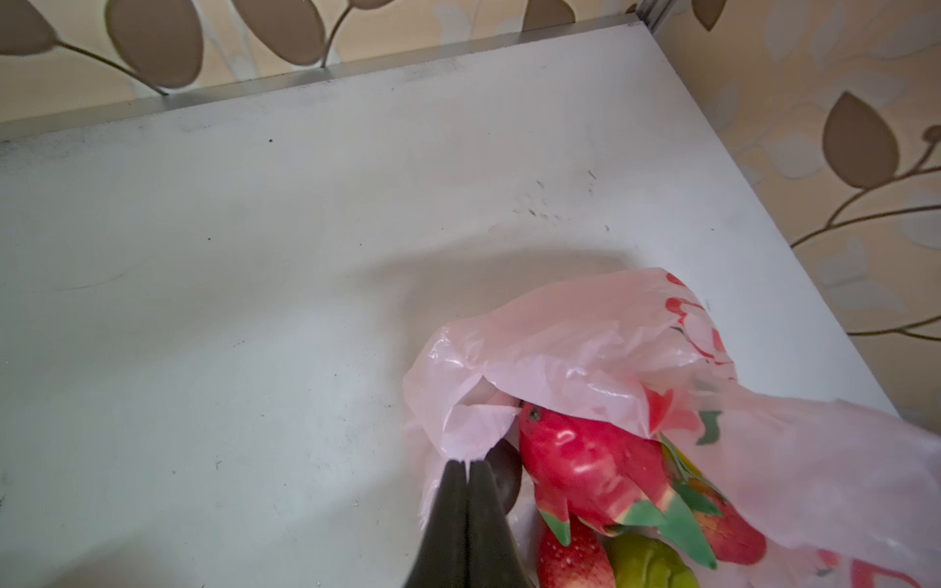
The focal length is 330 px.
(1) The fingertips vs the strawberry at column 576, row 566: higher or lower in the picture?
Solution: higher
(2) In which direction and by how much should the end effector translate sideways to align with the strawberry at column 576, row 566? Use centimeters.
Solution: 7.7 centimeters to the right
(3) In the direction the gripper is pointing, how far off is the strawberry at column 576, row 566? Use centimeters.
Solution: 6.4 centimeters
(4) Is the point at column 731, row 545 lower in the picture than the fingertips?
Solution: yes
